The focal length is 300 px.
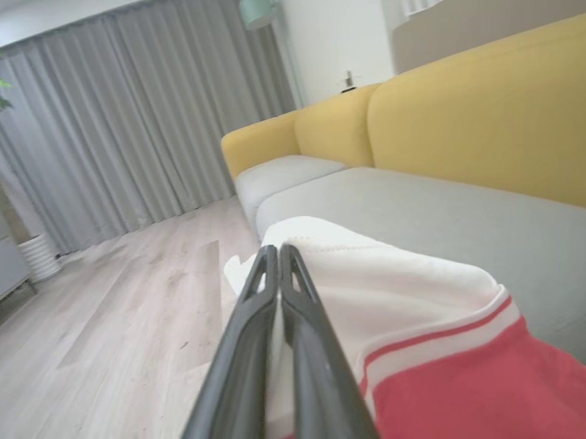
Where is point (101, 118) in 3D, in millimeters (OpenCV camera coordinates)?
(-1878, -996, 2837)

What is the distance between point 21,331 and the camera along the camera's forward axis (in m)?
1.52

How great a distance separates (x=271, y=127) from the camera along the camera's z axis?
2.43 m

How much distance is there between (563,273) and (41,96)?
3.73m

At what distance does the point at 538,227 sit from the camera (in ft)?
1.71

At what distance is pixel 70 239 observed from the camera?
2967mm

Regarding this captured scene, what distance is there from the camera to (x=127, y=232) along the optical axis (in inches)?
122.37

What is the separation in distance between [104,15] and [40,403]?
316.6 centimetres

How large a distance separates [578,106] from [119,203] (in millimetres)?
3396

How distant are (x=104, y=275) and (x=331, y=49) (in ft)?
7.32

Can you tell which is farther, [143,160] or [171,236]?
[143,160]

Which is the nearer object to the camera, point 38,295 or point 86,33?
point 38,295

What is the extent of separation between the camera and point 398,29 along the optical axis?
141.4cm

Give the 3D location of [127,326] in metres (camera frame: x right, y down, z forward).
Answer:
(-0.755, 0.489, 1.291)

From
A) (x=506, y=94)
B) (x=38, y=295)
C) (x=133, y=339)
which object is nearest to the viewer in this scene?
(x=506, y=94)

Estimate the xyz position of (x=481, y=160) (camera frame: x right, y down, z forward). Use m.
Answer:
(0.504, -0.157, 0.818)

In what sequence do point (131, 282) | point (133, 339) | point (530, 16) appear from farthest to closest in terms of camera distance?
point (131, 282) > point (133, 339) > point (530, 16)

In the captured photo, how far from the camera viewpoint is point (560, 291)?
1.285 feet

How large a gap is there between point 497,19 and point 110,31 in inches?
122.72

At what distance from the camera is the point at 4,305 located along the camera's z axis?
2026 millimetres

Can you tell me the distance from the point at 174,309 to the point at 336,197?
0.90m

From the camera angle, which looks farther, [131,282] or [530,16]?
[131,282]

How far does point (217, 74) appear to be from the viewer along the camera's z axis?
3.02 meters
